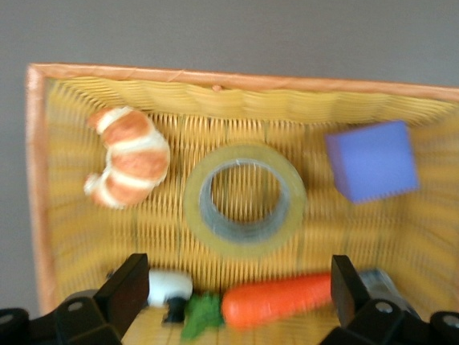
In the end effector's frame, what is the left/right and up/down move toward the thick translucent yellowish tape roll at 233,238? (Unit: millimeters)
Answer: 15 millimeters to the left, 30 millimeters down.
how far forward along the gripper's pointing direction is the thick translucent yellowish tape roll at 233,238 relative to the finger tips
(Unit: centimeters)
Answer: 13.5 centimeters.
